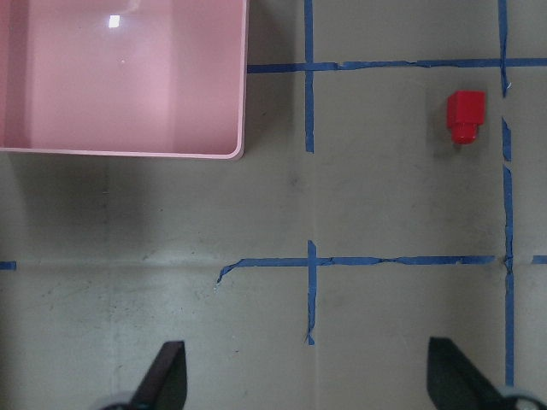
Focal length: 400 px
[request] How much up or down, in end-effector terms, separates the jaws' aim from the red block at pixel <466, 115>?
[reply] Should be 5.0 inches up.
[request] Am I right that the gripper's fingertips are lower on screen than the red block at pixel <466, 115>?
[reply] Yes.
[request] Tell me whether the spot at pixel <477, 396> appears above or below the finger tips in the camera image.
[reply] In the camera image, the spot at pixel <477, 396> is below the finger tips.
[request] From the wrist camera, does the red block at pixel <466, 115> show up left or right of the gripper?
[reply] The red block at pixel <466, 115>? right.
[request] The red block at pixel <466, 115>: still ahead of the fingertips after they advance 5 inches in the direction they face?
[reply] yes
